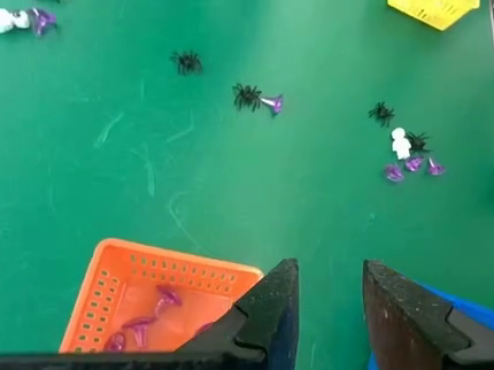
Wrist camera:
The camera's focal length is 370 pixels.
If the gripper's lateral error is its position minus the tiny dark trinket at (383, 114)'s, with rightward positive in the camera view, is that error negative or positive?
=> negative
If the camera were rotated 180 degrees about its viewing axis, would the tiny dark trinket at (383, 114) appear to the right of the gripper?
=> no
